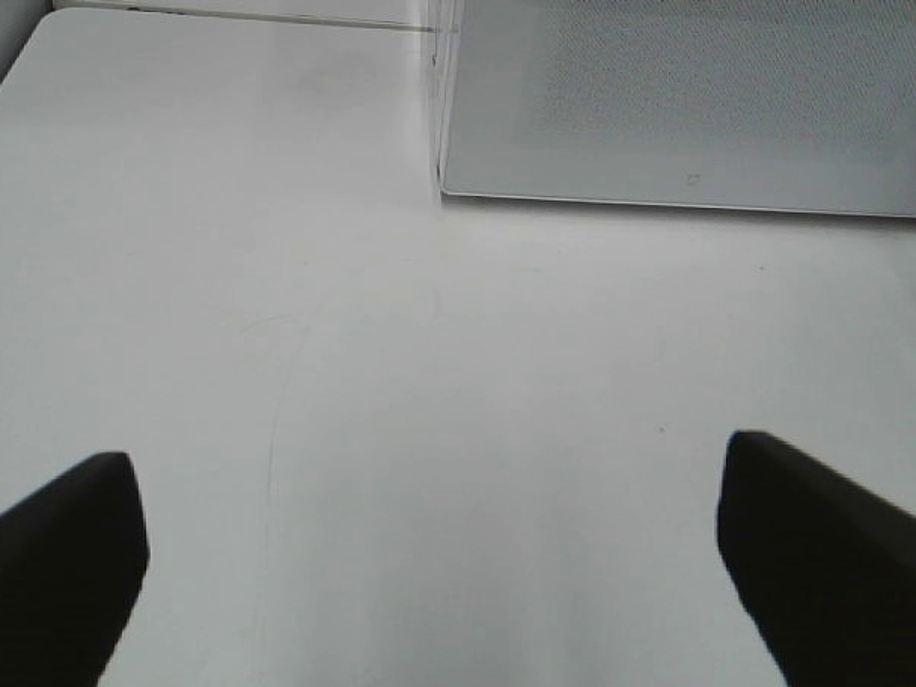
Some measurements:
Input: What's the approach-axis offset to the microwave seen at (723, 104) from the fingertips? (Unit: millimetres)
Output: 391 millimetres
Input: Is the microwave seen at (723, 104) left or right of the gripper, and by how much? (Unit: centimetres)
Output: 19.0 centimetres right
